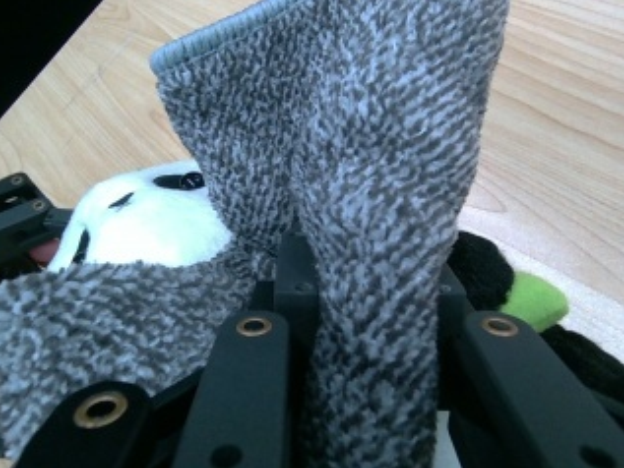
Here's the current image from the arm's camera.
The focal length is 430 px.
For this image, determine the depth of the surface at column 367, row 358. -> The depth of the surface at column 367, row 358 is 6.9 cm.
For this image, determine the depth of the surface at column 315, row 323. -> The depth of the surface at column 315, row 323 is 7.8 cm.
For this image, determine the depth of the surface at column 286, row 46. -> The depth of the surface at column 286, row 46 is 9.4 cm.
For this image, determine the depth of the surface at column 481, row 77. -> The depth of the surface at column 481, row 77 is 7.9 cm.
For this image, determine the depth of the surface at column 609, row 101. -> The depth of the surface at column 609, row 101 is 19.1 cm.
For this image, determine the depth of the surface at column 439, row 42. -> The depth of the surface at column 439, row 42 is 7.6 cm.
